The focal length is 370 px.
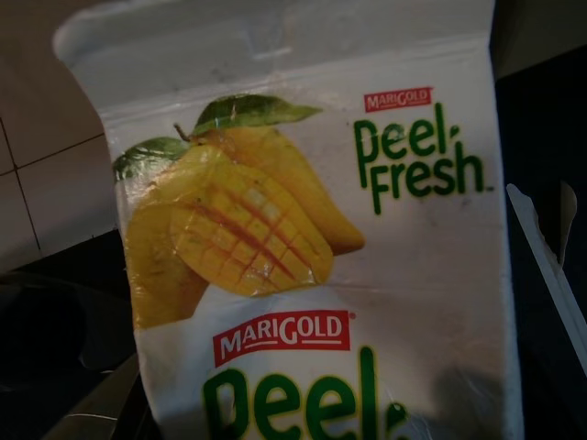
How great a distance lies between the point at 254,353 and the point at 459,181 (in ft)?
0.152

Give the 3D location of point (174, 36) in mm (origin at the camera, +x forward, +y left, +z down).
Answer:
(60, 20, -29)

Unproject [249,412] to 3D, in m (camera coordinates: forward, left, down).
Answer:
(0.065, 0.008, 0.035)

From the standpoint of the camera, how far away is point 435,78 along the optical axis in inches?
2.40

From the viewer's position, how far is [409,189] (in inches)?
2.47

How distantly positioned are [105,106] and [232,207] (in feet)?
0.096

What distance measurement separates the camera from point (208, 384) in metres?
0.066

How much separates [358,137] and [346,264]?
0.022 m

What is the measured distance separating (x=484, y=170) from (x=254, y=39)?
44 millimetres

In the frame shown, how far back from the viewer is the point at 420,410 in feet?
0.211

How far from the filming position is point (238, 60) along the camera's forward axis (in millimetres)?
62

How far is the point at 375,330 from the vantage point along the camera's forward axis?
0.066m

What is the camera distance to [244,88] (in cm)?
6.4

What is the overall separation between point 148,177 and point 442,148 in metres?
0.051

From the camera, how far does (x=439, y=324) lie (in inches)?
2.51

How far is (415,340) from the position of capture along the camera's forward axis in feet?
0.213

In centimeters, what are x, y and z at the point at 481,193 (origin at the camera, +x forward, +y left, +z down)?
(6.2, -3.1, -0.4)
